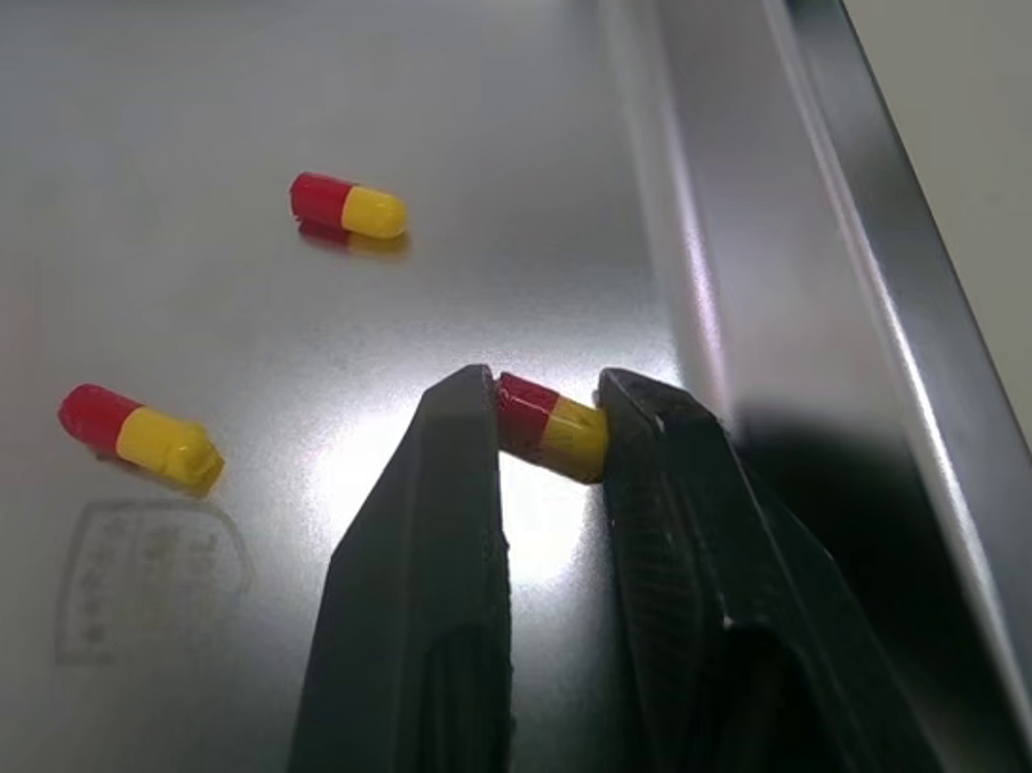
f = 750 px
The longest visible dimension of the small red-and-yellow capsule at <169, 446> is 22 mm.
